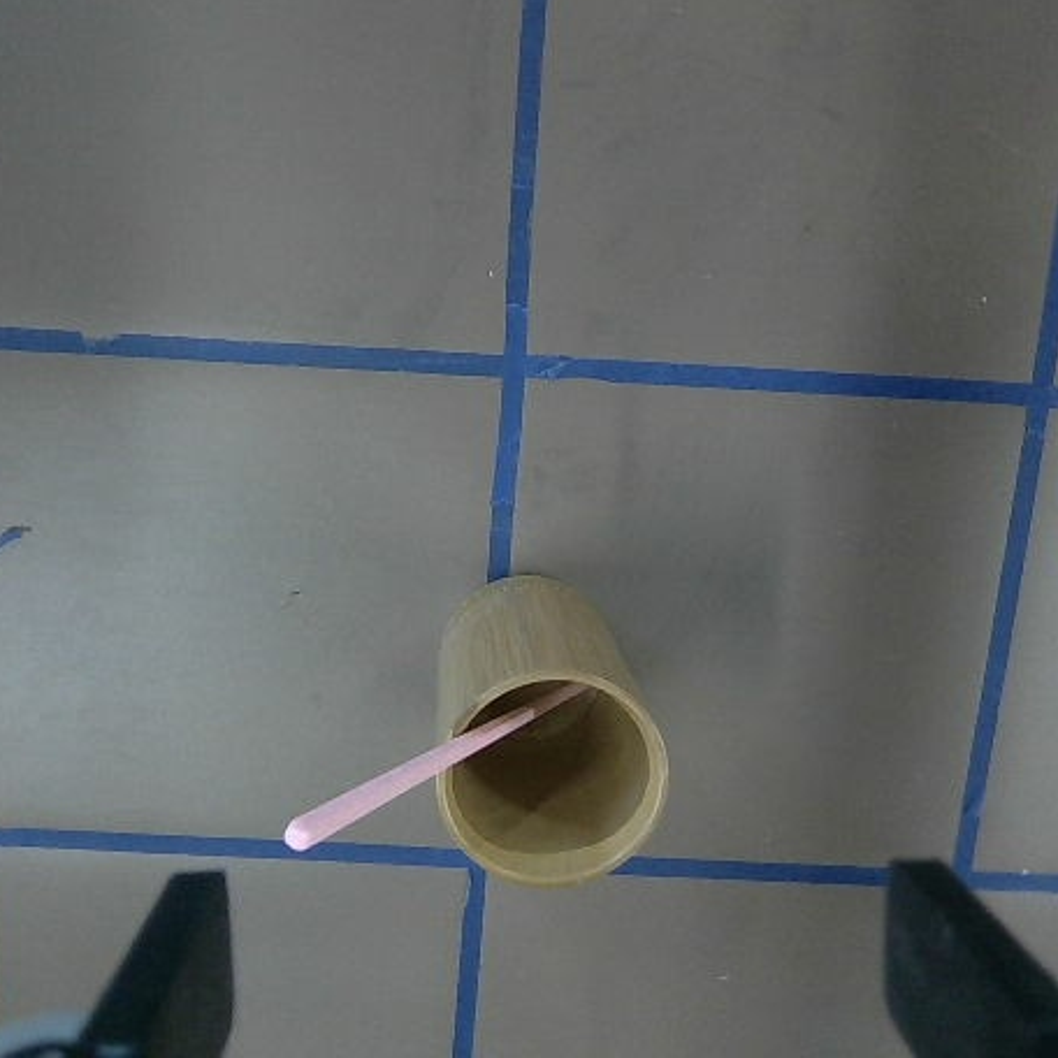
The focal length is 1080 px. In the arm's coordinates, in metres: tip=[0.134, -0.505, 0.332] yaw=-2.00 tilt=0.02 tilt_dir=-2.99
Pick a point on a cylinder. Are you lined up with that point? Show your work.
Cylinder: pixel (525, 634)
Going straight down, the gripper lands at: (489, 531)
Gap right in the image ≈ 0.011 m
Gap up in the image ≈ -0.027 m
Image right, in the arm's axes = (cos(yaw), sin(yaw)) = (cos(-2.00), sin(-2.00)) = (-0.416, -0.909)
Image up, in the arm's axes = (-sin(yaw), cos(yaw)) = (0.909, -0.416)
Move = gap right · image right + gap up · image up = 0.011 · (-0.416, -0.909) + (-0.027) · (0.909, -0.416) = (-0.029, 0.001) m
Target = tip + move = (0.134, -0.505) + (-0.029, 0.001) = (0.105, -0.504) m
Length of the move = √((-0.029)² + 0.001²) = 0.029 m
Lined up (within 0.02 m)? 0.029 ≥ 0.02, so no
